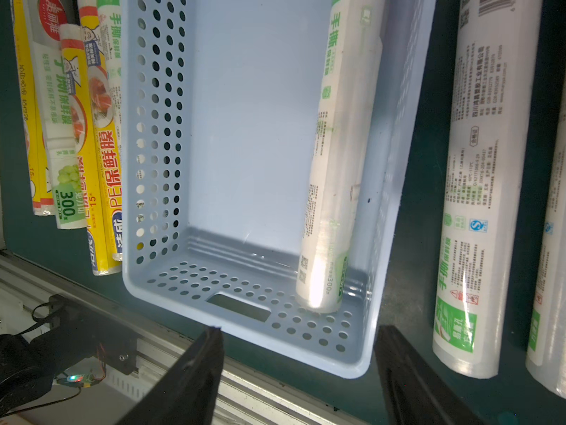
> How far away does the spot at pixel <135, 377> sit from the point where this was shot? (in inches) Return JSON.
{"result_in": 16.0}
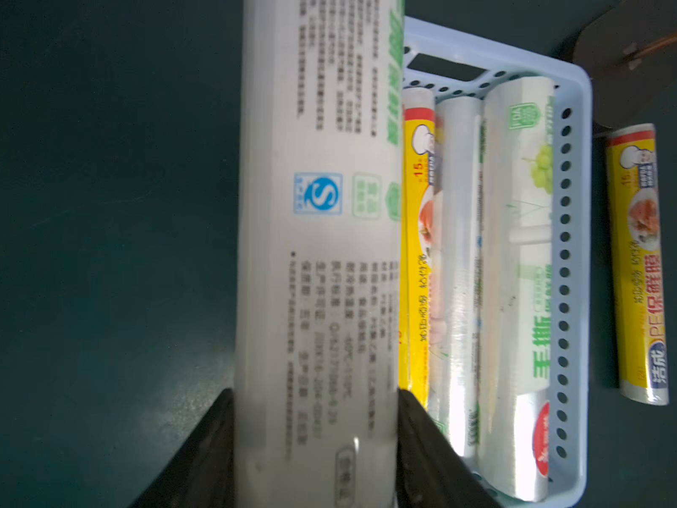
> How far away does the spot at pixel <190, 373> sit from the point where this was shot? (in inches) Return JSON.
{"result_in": 8.7}
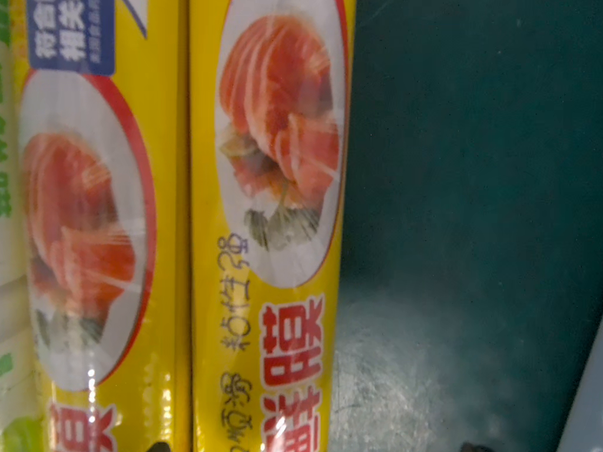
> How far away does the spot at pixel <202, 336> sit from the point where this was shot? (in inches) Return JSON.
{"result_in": 3.9}
